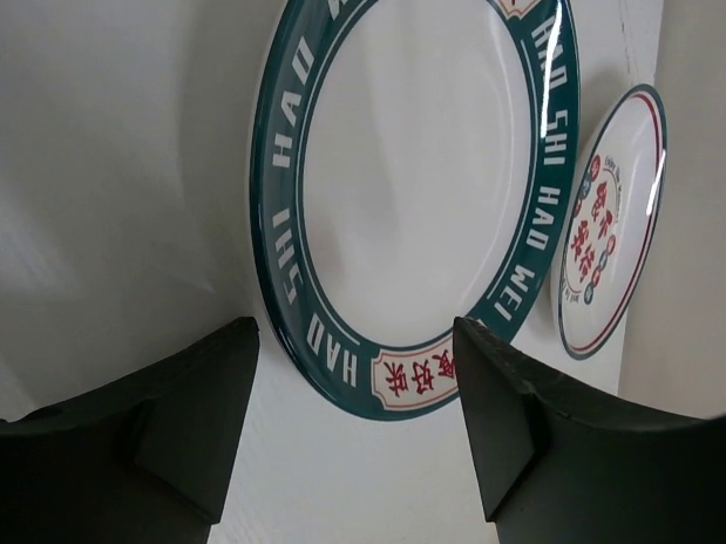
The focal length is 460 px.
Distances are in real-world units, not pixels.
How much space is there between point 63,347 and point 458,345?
0.346 ft

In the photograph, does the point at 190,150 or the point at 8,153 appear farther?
the point at 190,150

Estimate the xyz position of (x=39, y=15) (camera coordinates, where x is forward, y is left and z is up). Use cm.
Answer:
(9.6, 6.7, 5.3)

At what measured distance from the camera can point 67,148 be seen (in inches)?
4.11

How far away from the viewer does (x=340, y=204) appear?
0.164 metres

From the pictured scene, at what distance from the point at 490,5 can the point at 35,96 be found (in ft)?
0.550

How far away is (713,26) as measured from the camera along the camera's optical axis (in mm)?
345

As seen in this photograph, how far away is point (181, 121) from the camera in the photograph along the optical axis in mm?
120

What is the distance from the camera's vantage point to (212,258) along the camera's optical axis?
0.445ft

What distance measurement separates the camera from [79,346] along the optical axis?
0.379 feet

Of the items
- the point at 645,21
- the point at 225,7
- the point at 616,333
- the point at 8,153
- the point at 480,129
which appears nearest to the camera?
the point at 8,153

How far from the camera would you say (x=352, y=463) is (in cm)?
20.5

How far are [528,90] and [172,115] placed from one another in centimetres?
17.1

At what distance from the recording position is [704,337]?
0.462m

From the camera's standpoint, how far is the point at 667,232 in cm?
43.8

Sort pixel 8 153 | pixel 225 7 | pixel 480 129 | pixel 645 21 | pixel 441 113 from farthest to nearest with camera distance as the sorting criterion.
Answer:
pixel 645 21, pixel 480 129, pixel 441 113, pixel 225 7, pixel 8 153

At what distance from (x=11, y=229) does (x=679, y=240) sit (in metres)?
0.508

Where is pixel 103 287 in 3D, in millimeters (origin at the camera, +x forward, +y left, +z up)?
(116, 66, -4)

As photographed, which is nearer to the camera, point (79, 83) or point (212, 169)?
point (79, 83)

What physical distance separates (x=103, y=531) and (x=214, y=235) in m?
0.082

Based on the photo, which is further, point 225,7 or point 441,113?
point 441,113

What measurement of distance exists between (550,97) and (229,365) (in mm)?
199

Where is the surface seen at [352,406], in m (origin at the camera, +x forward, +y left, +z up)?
(0.160, 0.004, -0.047)
